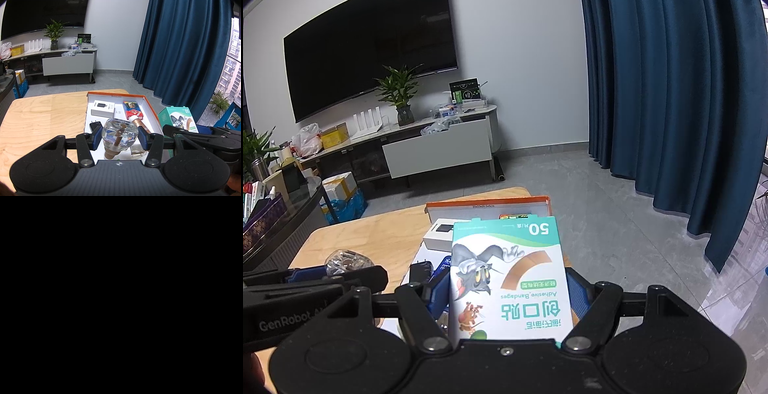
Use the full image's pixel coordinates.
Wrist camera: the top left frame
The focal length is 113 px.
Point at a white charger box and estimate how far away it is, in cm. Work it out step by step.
Pixel: (103, 108)
Edge pixels: (91, 107), (114, 110)
Apparent span = √((114 − 91)² + (110 − 107)²) = 23 px
Actual span ≈ 7.6 cm
Depth = focal length × actual span / apparent span = 113 × 7.6 / 23 = 37.3 cm
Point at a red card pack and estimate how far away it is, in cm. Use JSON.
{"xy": [132, 111], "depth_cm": 39.9}
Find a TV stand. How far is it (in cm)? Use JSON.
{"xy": [66, 65], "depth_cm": 110.5}
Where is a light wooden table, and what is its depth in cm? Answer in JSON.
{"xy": [42, 118], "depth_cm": 31.9}
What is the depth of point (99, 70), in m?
1.776
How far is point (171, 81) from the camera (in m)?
1.140
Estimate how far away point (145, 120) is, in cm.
40.1
